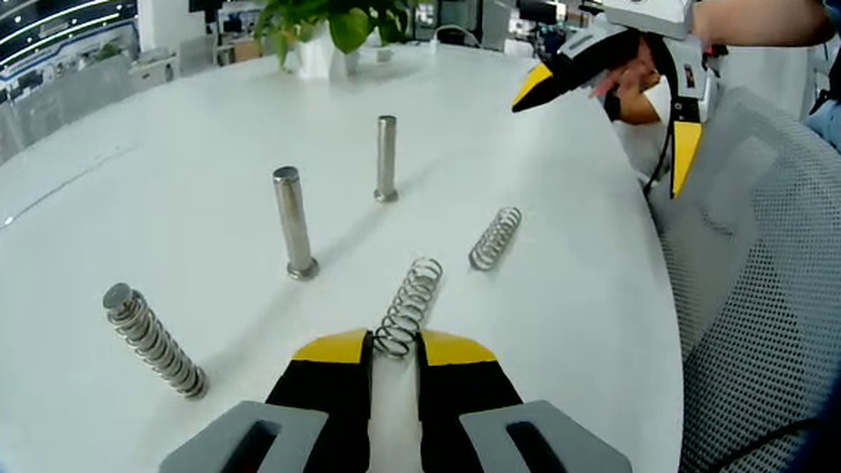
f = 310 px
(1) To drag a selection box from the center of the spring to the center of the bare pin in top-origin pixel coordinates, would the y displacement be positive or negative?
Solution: negative
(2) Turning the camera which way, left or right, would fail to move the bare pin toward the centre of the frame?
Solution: right
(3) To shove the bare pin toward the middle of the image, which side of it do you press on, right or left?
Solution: left
